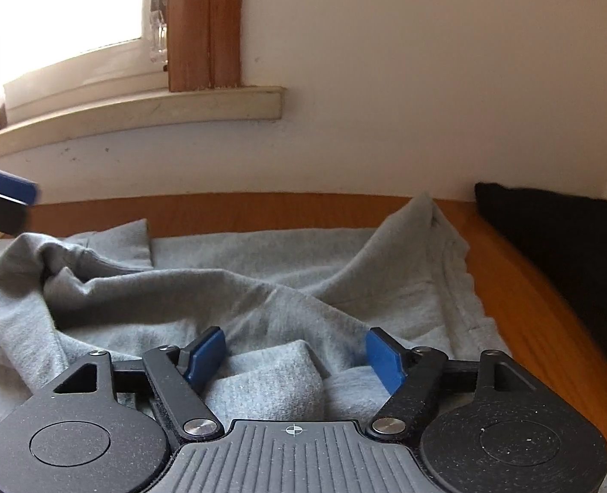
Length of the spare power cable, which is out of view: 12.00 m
Distance from camera to point (482, 277): does it exceed 10 cm?
=> Yes.
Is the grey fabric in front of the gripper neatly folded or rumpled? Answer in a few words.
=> Rumpled, not neatly folded
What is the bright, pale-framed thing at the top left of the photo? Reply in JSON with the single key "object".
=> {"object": "window"}
In this picture, how far from the camera is the rumpled grey garment at pixel (246, 297)?
=> 17.0 cm.
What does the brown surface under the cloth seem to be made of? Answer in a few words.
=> Wood
If I drew a straight line from point (194, 17) to the rumpled grey garment at pixel (246, 297), how long would it be?
=> 27.1 cm.
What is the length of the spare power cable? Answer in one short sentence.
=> The spare power cable is 12.00 m long.
